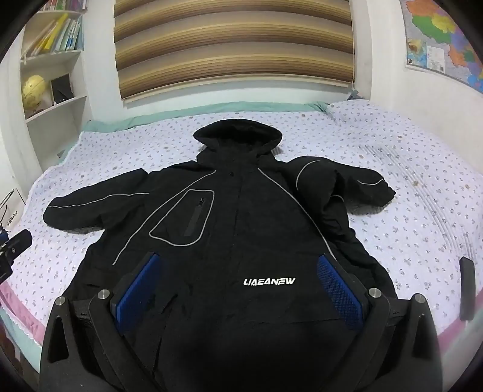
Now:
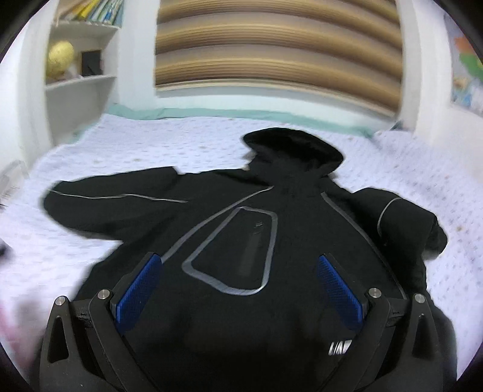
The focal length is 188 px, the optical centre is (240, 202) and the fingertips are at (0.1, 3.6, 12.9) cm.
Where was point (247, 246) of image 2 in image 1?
[192, 216]
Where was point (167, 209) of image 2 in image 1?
[137, 200]
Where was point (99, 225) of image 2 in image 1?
[91, 221]
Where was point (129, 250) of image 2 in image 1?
[112, 232]
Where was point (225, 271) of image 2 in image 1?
[174, 235]
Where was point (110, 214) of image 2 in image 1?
[98, 212]
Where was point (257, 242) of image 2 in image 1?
[199, 212]
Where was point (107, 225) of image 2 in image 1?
[96, 219]
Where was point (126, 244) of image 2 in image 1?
[110, 228]
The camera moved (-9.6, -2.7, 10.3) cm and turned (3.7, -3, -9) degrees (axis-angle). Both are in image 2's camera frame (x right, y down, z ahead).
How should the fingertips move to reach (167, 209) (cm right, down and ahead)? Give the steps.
Match in image 1: (137, 200)
Lens distortion: too large to triangulate
Estimated depth ≈ 30.5 cm
Right of the camera ≈ -12.5 cm
Down from the camera ≈ 1.2 cm
Offset = (right, down, depth) - fingertips = (-12.5, 1.2, 30.5) - (0.1, 3.6, 12.9) = (-12.6, -2.4, 17.6) cm
Between the fingers? no
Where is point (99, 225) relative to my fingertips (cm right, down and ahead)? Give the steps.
Match in image 1: (91, 221)
Lens distortion: too large to triangulate
Estimated depth ≈ 24.6 cm
Right of the camera ≈ -23.4 cm
Down from the camera ≈ 3.8 cm
Offset = (right, down, depth) - fingertips = (-23.4, 3.8, 24.6) - (0.1, 3.6, 12.9) = (-23.5, 0.2, 11.7) cm
Between the fingers? no
